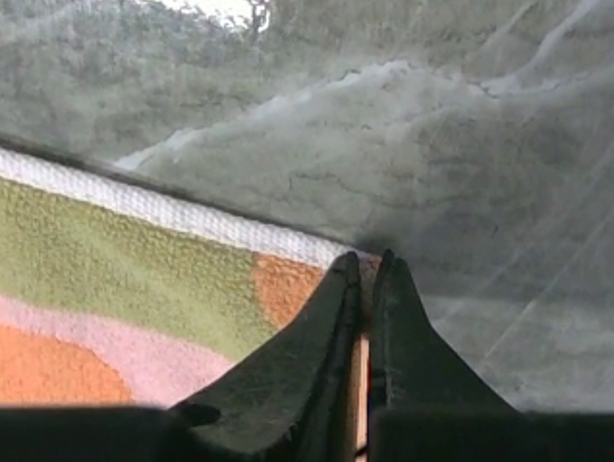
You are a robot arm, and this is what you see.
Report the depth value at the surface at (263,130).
0.14 meters from the camera.
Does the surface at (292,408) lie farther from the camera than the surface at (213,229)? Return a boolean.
False
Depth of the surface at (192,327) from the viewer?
It's about 0.17 meters away.
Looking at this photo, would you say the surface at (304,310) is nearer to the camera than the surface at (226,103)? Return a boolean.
True
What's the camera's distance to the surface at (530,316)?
I'd say 0.15 meters.
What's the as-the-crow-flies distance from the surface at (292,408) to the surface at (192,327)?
Around 0.10 meters.
